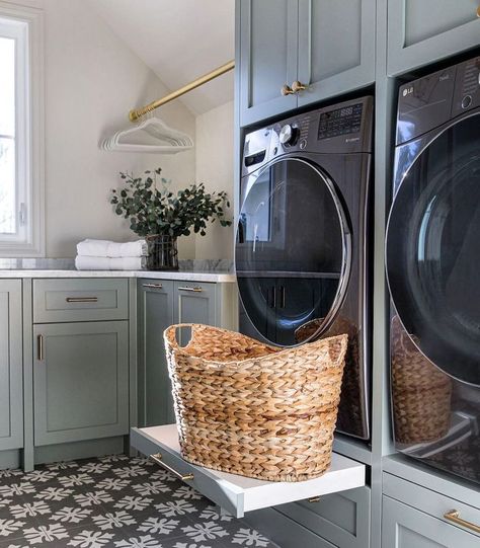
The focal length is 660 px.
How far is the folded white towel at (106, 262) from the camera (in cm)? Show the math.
Opposite edges: (74, 263), (145, 263)
Actual size ~ 34.5 cm
Apparent size = 145 - 74 = 71 px
Distance = focal length * actual size / apparent size = 660 * 34.5 / 71 = 320.7 cm
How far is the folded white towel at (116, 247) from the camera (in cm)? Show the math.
Opposite edges: (76, 248), (147, 248)
Actual size ~ 34.6 cm
Apparent size = 147 - 76 = 71 px
Distance = focal length * actual size / apparent size = 660 * 34.6 / 71 = 321.6 cm
